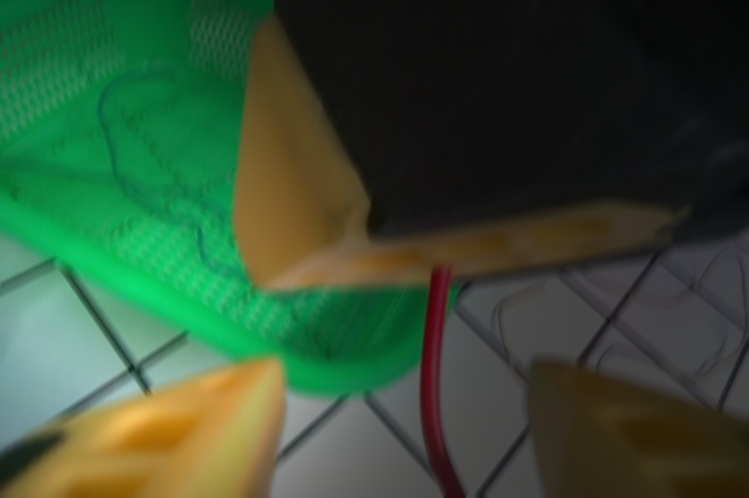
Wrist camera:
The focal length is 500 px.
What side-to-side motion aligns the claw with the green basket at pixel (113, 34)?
Around 25.0 cm left.
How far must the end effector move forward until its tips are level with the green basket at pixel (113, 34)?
Still 37.4 cm.
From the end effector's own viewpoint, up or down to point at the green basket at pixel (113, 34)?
In the picture, up.
